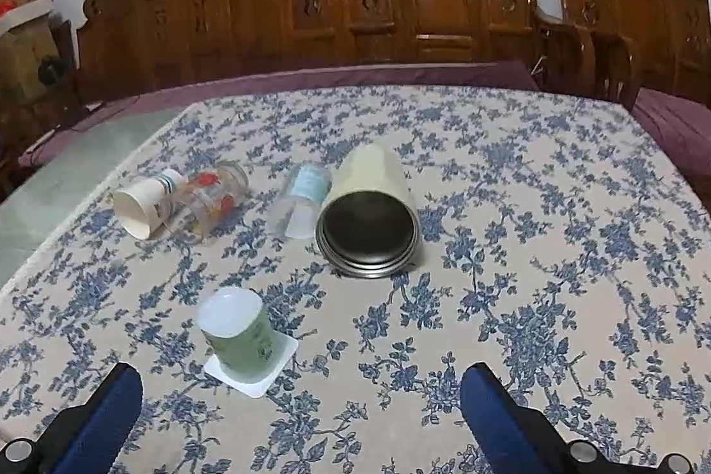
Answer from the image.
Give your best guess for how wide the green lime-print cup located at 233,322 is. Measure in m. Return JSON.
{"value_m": 0.047}
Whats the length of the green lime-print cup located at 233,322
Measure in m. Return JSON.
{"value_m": 0.075}
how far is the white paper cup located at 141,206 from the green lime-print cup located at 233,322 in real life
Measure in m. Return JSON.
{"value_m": 0.251}
